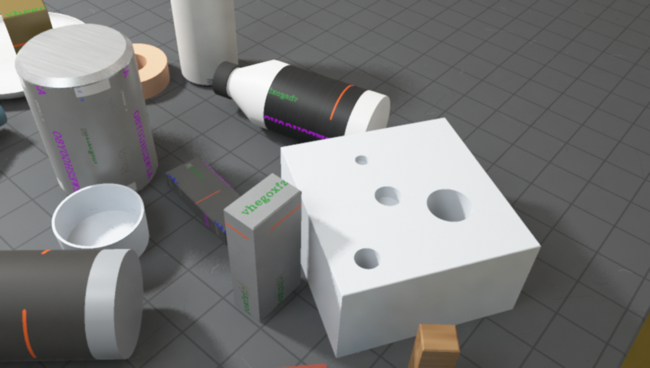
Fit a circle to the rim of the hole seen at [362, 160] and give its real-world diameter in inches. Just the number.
0.4
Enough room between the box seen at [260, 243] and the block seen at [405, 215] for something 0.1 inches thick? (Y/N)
Y
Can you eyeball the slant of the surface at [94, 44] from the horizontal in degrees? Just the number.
0
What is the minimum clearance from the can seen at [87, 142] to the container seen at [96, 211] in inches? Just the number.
0.2
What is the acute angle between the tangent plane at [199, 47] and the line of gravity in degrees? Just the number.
0
